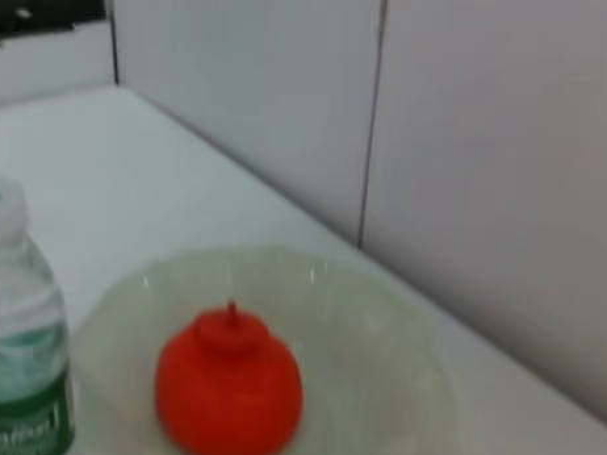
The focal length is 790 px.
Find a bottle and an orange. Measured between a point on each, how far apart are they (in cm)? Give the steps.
Bottle: at (8, 357), depth ≈ 37.6 cm
Orange: at (229, 387), depth ≈ 44.3 cm
Gap across the image ≈ 10.7 cm
Depth gap = 44.3 - 37.6 = 6.7 cm
Distance = √(gap across the image² + depth gap²) = √(10.7² + 6.7²) = 12.6 cm
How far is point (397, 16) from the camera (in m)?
0.578
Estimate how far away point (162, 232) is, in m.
0.669
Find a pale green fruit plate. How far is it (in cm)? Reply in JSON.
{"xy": [389, 359], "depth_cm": 49.0}
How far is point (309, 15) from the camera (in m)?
0.650
